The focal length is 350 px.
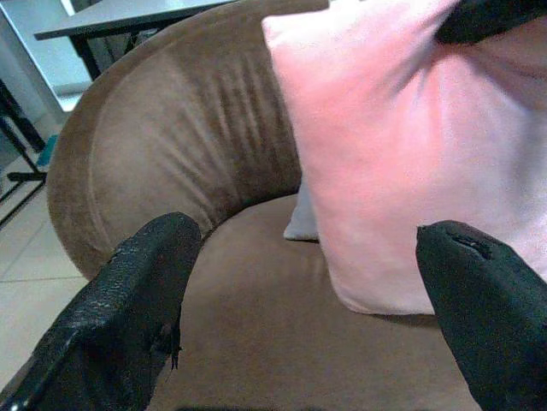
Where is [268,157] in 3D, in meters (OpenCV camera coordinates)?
(-0.016, -0.095, 0.708)

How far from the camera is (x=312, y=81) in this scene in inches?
12.95

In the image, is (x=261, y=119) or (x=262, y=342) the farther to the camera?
(x=261, y=119)

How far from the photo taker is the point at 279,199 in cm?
76.3

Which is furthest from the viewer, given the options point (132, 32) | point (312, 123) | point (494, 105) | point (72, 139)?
point (132, 32)

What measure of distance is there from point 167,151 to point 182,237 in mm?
553

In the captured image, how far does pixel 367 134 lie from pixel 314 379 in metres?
0.321

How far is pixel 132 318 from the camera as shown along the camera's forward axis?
6.5cm

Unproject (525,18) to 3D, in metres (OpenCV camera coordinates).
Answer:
(0.160, -0.120, 0.226)

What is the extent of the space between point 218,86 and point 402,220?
0.448 meters

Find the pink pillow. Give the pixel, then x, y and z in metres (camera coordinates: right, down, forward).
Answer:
(409,162), at (0.123, -0.039, 0.324)

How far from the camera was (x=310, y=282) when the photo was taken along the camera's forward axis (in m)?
0.554

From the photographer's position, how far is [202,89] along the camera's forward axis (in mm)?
645

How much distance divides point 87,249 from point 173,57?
1.202ft

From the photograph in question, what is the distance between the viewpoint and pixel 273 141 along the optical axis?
698 mm

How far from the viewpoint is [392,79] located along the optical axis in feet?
0.973

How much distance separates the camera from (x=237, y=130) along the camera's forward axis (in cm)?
67.6

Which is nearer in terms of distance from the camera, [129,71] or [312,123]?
[312,123]
